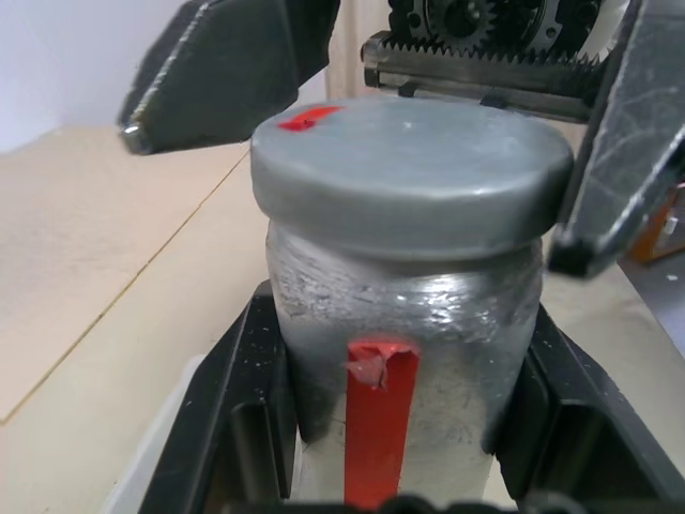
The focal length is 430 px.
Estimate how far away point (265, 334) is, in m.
0.070
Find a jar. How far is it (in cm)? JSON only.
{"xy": [365, 241], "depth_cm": 5.1}
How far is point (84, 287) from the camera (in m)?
0.340
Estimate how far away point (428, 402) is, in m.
0.061
